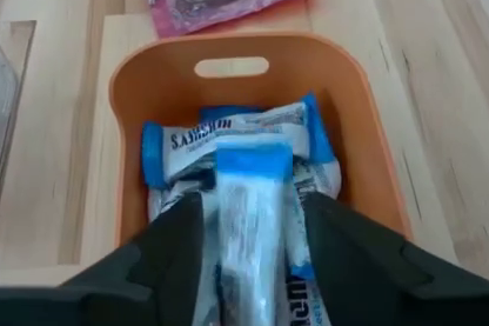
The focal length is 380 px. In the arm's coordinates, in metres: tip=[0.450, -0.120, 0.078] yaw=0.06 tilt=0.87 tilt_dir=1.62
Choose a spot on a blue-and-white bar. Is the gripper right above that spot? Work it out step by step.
Blue-and-white bar: pixel (250, 220)
Spot straight below the gripper: (248, 237)
Gap right in the picture ≈ 0.000 m
Gap up in the picture ≈ 0.006 m
Picture right, in the arm's axes = (cos(yaw), sin(yaw)) = (cos(0.06), sin(0.06)) = (0.998, 0.060)
Picture up, in the arm's axes = (-sin(yaw), cos(yaw)) = (-0.060, 0.998)
Move = gap right × picture right + gap up × picture up = 0.000 × (0.998, 0.060) + 0.006 × (-0.060, 0.998) = (0.000, 0.006) m
New position = tip + move = (0.450, -0.120) + (0.000, 0.006) = (0.450, -0.114) m
Length of the move = √(0.000² + 0.006²) = 0.006 m
Lined up (within 0.02 m)? 0.006 < 0.02, so yes
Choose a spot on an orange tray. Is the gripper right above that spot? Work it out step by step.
Orange tray: pixel (367, 150)
Spot straight below the gripper: (248, 237)
Gap right in the picture ≈ 0.046 m
Gap up in the picture ≈ 0.032 m
Picture right, in the arm's axes = (cos(yaw), sin(yaw)) = (cos(0.06), sin(0.06)) = (0.998, 0.060)
Picture up, in the arm's axes = (-sin(yaw), cos(yaw)) = (-0.060, 0.998)
Move = gap right × picture right + gap up × picture up = 0.046 × (0.998, 0.060) + 0.032 × (-0.060, 0.998) = (0.044, 0.035) m
New position = tip + move = (0.450, -0.120) + (0.044, 0.035) = (0.494, -0.085) m
Length of the move = √(0.044² + 0.035²) = 0.056 m
Lined up (within 0.02 m)? 0.056 ≥ 0.02, so no
